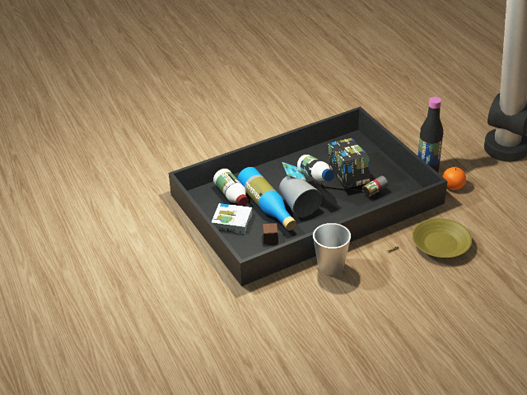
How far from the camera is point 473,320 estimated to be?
2.100 metres

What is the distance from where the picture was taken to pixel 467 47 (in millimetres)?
3032

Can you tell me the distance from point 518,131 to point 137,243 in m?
1.053

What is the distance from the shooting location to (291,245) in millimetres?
2211

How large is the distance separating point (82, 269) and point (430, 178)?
91.8cm

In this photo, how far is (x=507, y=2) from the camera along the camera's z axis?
7.325 ft

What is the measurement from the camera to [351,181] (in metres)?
2.430

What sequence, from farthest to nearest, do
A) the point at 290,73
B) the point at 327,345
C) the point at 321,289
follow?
the point at 290,73, the point at 321,289, the point at 327,345

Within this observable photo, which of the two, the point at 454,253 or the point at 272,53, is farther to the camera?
the point at 272,53

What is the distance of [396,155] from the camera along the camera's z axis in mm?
2539

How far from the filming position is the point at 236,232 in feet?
7.693

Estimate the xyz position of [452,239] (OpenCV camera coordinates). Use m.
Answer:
(0.469, 0.105, 2.305)

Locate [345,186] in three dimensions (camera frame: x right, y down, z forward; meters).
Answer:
(0.215, -0.029, 2.439)

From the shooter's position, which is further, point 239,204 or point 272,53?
point 272,53

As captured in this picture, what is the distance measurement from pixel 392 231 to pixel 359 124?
442 mm

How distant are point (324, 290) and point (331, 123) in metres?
0.608

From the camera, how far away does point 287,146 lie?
2.579m
